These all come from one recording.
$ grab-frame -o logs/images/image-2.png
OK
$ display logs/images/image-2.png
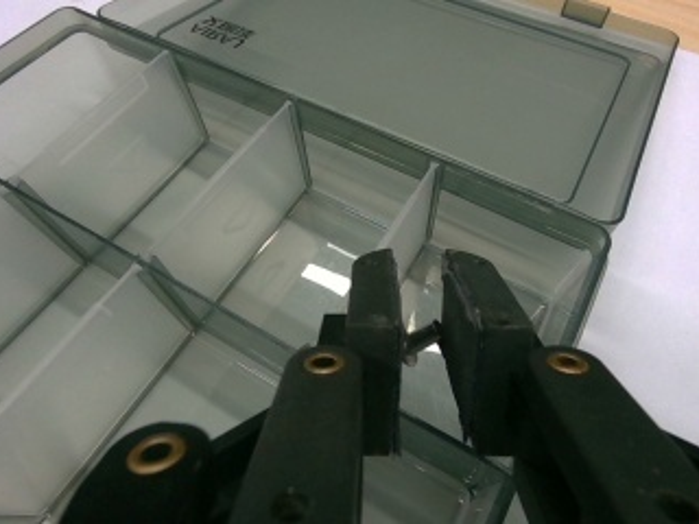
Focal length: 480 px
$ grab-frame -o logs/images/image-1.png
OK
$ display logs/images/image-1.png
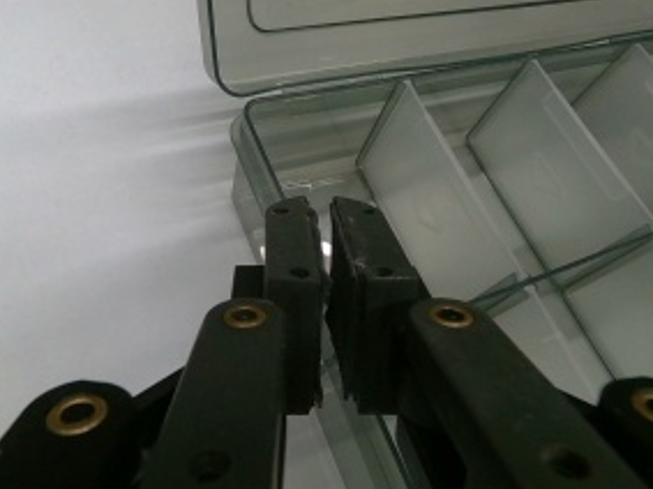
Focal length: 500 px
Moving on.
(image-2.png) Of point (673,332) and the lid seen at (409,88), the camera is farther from the lid seen at (409,88).
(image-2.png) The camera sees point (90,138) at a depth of 14.7 cm.
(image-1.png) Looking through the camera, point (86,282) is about 13.3 cm away.
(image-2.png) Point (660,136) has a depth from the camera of 18.1 cm.
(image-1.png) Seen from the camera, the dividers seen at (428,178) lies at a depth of 14.2 cm.
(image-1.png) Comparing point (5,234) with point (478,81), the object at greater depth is point (478,81).
